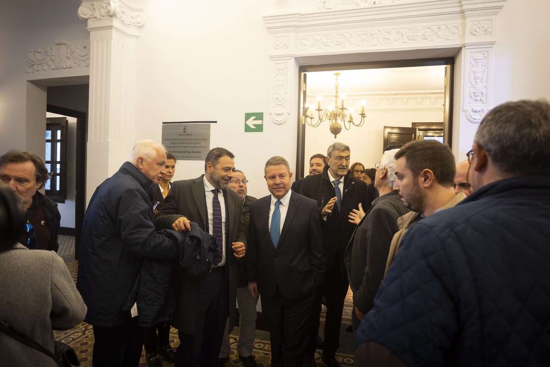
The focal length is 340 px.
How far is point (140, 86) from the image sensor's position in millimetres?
4504

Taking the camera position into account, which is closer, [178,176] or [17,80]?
[178,176]

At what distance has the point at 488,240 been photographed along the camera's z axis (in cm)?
77

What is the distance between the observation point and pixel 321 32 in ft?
12.8

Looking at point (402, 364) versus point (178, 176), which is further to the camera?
point (178, 176)

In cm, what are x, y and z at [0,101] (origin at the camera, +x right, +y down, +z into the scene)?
(-442, -132, 547)

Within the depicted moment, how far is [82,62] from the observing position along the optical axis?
496 centimetres

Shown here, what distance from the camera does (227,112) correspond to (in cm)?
421

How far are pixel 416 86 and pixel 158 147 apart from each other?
25.2 feet

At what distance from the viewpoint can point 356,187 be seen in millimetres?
3457

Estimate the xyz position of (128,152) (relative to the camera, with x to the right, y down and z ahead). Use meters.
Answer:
(-1.91, -0.40, 4.43)

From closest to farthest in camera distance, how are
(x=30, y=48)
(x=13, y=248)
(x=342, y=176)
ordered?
1. (x=13, y=248)
2. (x=342, y=176)
3. (x=30, y=48)

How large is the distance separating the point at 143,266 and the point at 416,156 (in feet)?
5.85

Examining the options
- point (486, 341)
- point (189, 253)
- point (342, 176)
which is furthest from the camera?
point (342, 176)

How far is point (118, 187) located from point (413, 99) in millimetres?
8411

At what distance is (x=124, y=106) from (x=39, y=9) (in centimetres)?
246

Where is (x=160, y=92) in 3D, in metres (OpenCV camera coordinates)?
(-1.50, -1.18, 4.45)

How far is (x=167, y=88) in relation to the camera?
4.42 metres

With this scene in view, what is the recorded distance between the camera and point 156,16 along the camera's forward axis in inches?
173

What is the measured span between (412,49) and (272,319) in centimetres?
308

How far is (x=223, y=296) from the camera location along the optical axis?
2580 millimetres

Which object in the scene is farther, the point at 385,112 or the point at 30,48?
the point at 385,112

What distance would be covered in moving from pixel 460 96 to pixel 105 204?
3.49 meters
